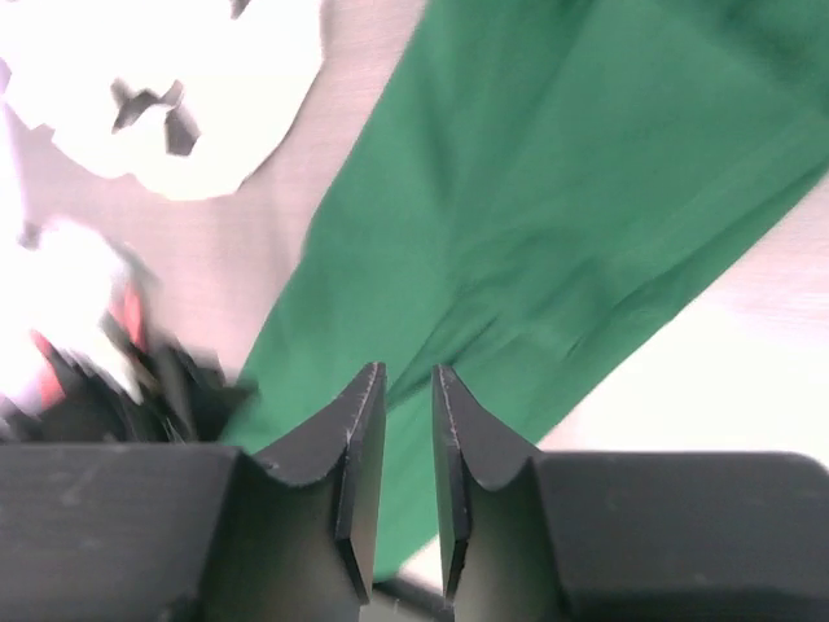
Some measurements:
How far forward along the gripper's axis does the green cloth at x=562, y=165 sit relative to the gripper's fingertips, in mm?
177

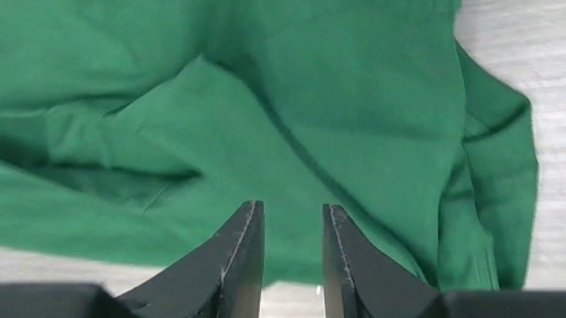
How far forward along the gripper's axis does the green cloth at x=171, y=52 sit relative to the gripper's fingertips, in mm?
150

